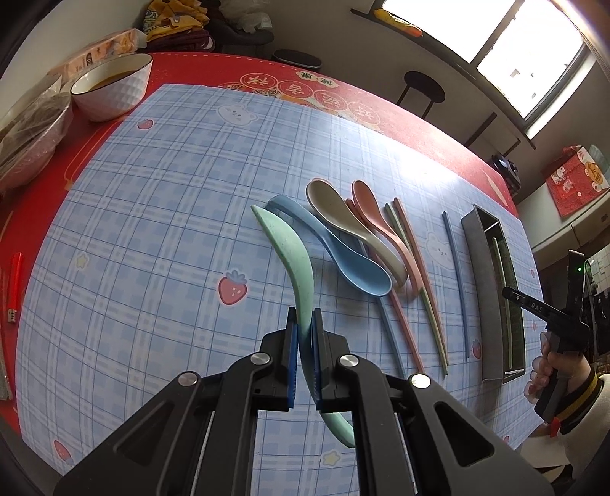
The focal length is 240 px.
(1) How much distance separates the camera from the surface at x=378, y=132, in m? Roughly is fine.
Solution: Approx. 0.38 m
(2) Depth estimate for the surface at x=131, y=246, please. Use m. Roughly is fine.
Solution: Approx. 0.18 m
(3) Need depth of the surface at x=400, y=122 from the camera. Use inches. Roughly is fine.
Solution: Approx. 17 in
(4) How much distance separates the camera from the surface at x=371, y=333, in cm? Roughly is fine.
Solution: Approx. 21 cm
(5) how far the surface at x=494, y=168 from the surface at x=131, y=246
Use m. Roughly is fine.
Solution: Approx. 1.59 m
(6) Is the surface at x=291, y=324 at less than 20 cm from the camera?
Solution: Yes
